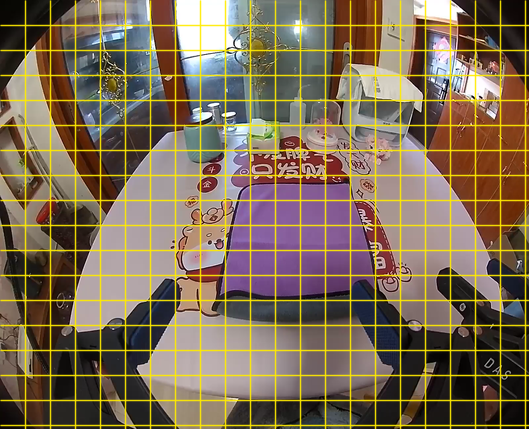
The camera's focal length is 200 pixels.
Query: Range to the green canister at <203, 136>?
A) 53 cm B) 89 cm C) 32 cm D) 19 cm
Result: A
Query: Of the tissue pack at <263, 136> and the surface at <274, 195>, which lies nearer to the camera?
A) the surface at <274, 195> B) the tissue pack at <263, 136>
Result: A
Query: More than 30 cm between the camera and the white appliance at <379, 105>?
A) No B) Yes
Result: B
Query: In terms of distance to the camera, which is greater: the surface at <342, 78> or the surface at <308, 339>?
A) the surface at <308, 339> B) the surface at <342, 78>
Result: B
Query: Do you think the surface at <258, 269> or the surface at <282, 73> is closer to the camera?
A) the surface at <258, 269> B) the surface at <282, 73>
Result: A
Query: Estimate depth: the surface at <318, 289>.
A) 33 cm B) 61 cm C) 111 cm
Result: A
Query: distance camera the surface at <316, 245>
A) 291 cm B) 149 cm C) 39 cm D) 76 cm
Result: C
